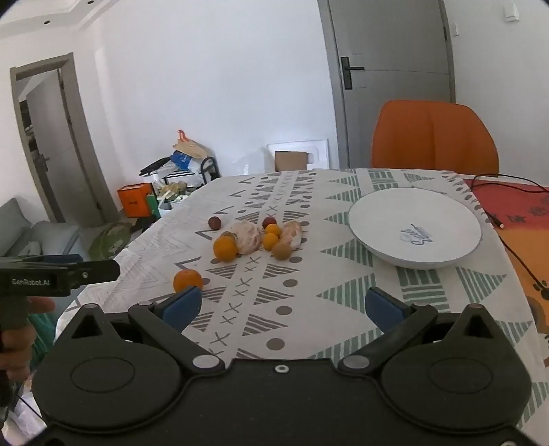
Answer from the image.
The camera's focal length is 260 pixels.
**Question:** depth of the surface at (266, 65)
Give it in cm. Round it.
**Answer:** Somewhere near 156 cm.

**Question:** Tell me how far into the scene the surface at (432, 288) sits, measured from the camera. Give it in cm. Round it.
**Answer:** Roughly 27 cm from the viewpoint.

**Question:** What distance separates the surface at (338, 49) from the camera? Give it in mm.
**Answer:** It's roughly 1377 mm from the lens.

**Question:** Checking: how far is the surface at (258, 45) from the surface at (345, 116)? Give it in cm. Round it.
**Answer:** Looks like 81 cm.

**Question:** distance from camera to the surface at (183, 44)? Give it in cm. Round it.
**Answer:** Looks like 156 cm.

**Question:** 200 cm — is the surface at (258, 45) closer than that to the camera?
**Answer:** yes

